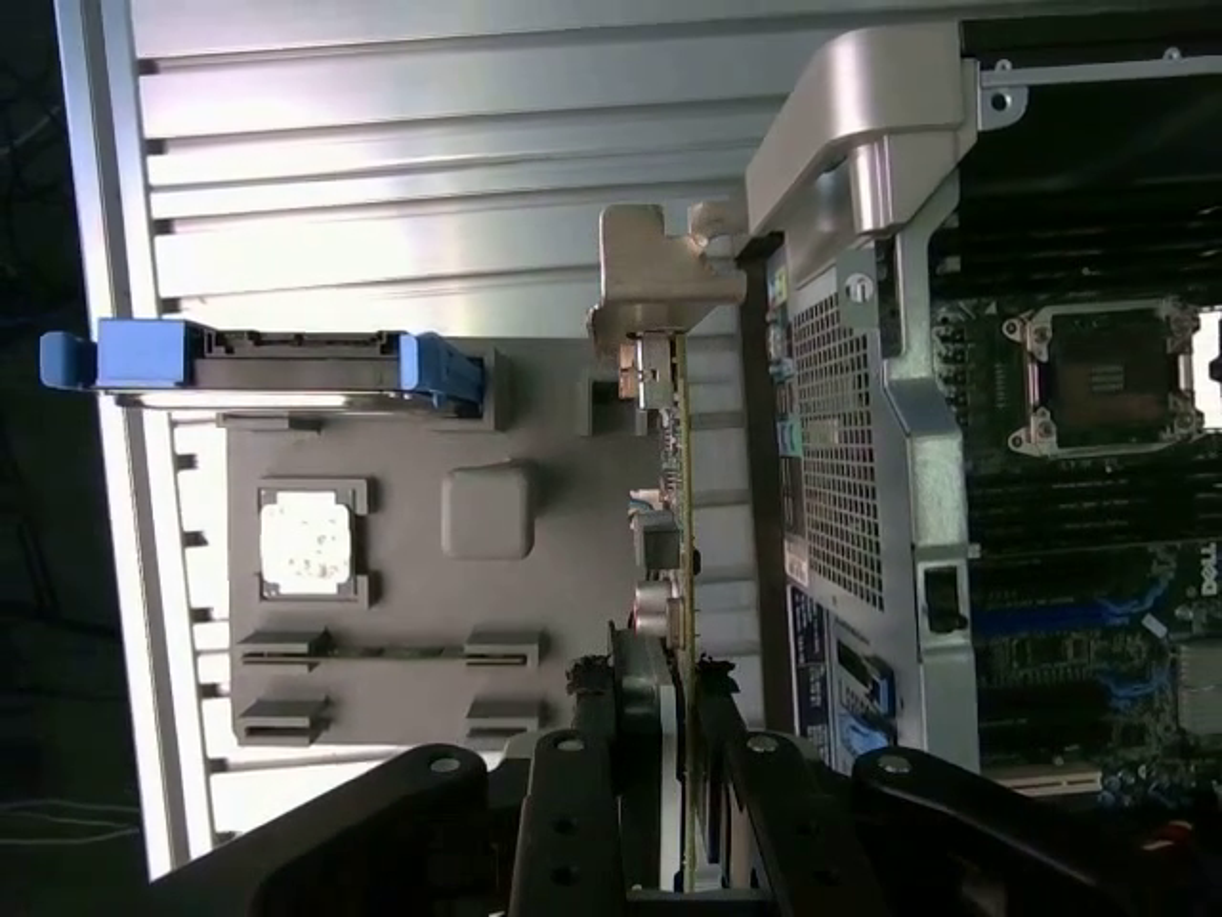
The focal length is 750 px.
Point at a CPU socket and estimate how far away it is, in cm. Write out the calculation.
Location: (1110, 363)
Endpoints: (1026, 384), (1191, 373)
Span in pixels = √((1191 − 1026)² + (384 − 373)²) = 165 px
Real span ≈ 8.2 cm
Distance = focal length × real span / span in pixels = 750 × 8.2 / 165 = 37.3 cm
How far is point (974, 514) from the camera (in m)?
0.37
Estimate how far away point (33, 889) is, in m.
1.24
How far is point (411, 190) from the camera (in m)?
0.38
